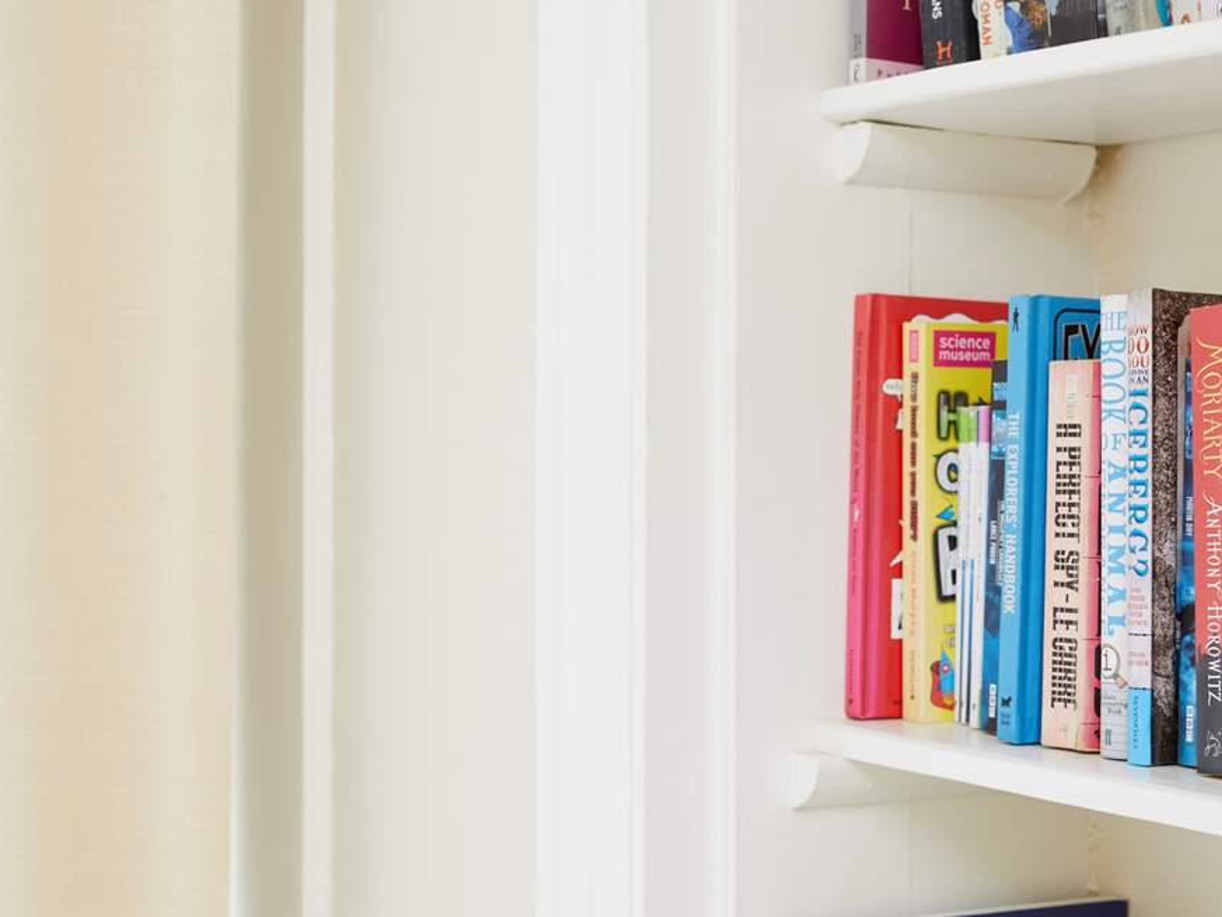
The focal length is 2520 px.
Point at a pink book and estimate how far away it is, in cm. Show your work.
Position in the image: (1072, 557)
Endpoints: (1072, 749), (1075, 360)
Span in pixels = √((1075 - 1072)² + (749 - 360)²) = 389 px
Actual span ≈ 17.4 cm
Distance = focal length × actual span / span in pixels = 2520 × 17.4 / 389 = 112.7 cm
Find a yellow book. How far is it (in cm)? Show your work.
Position in the image: (930, 497)
Endpoints: (918, 720), (949, 319)
Span in pixels = √((949 - 918)² + (720 - 319)²) = 402 px
Actual span ≈ 19.0 cm
Distance = focal length × actual span / span in pixels = 2520 × 19.0 / 402 = 119.1 cm
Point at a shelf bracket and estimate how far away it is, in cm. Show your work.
Position in the image: (959, 161)
Endpoints: (839, 151), (1091, 171)
Span in pixels = √((1091 - 839)² + (171 - 151)²) = 253 px
Actual span ≈ 12.4 cm
Distance = focal length × actual span / span in pixels = 2520 × 12.4 / 253 = 123.5 cm
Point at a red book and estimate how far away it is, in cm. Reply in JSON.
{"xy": [1218, 528], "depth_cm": 106.0}
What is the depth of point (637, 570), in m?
1.16
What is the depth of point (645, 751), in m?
1.16
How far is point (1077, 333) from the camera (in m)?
1.14
